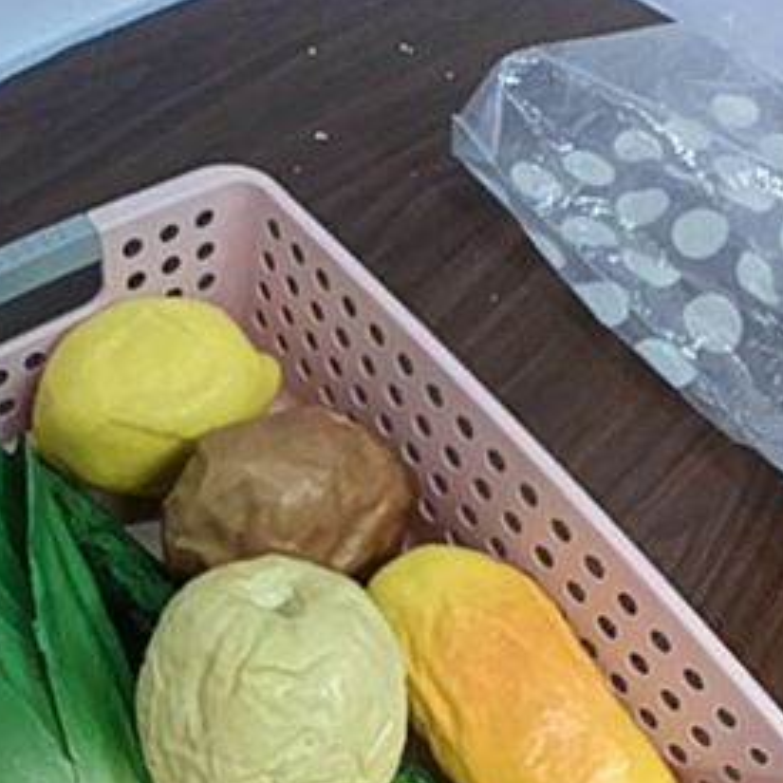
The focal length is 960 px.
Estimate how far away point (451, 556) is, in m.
0.288
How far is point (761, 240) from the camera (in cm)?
42.7
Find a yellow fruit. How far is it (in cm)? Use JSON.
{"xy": [525, 727], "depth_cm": 26.3}
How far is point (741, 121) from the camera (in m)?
0.460
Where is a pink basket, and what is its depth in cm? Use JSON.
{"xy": [220, 234], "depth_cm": 34.3}
